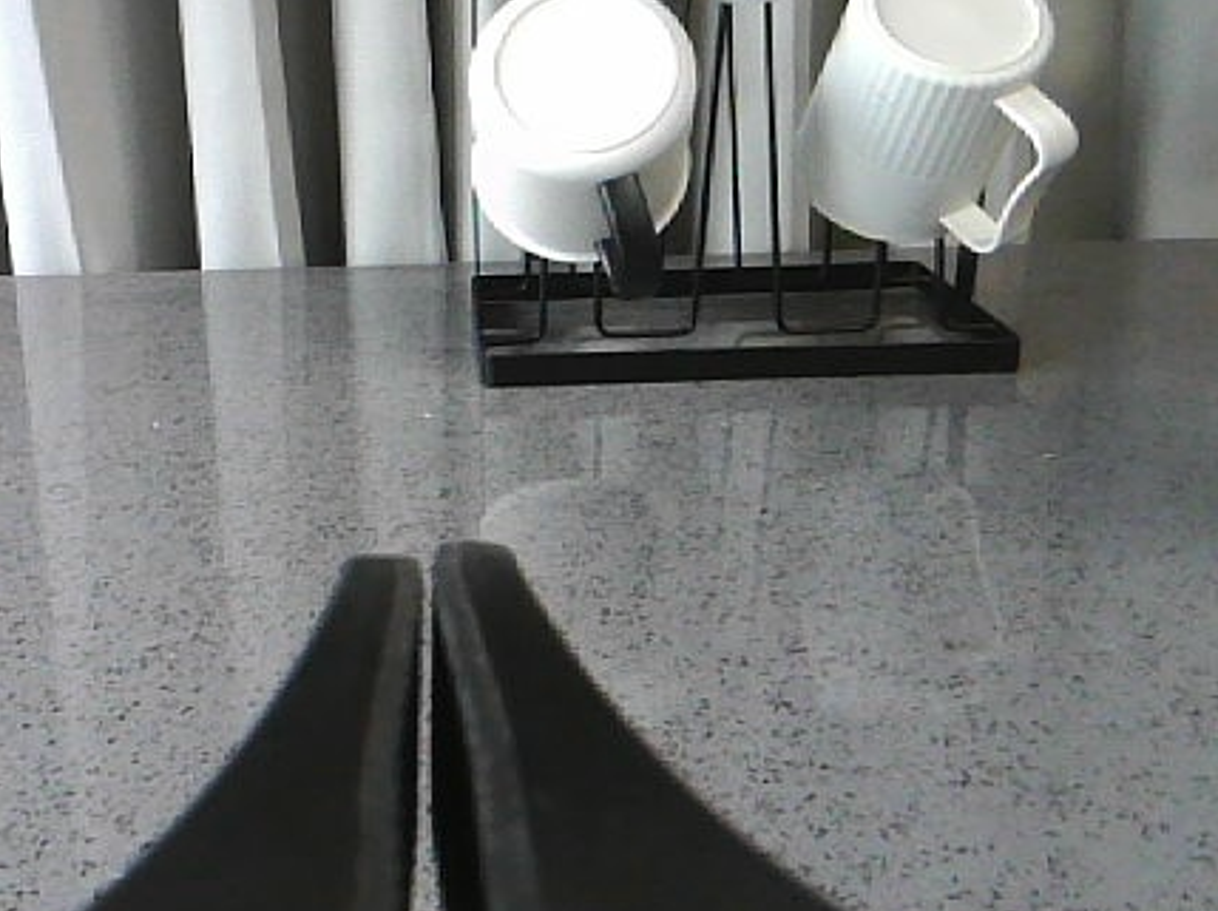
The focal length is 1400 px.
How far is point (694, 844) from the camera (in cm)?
7.3
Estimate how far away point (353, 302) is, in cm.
71.6
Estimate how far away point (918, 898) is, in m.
0.29
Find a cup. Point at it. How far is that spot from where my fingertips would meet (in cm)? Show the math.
Where the fingertips would meet: pixel (443, 698), depth ≈ 11.6 cm
Cup: pixel (944, 38), depth ≈ 53.1 cm
Forward = object depth - fingertip depth = 53.1 - 11.6 = 41.5 cm
Right of the fingertips ≈ 18.8 cm
Down from the fingertips ≈ -13.2 cm
Distance = √(forward² + right² + down²) = √(41.5² + 18.8² + (-13.2)²) = 47.4 cm
